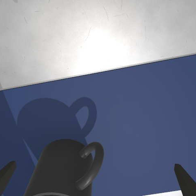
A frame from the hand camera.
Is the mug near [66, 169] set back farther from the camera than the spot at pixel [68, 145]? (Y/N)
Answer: N
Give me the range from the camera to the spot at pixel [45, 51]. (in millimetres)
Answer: 241
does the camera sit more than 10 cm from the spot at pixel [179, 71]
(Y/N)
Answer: Y
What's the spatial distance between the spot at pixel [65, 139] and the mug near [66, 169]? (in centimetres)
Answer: 5.6
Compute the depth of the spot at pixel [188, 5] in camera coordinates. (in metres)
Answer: 0.221
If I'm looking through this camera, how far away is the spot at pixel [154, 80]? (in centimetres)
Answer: 24.9
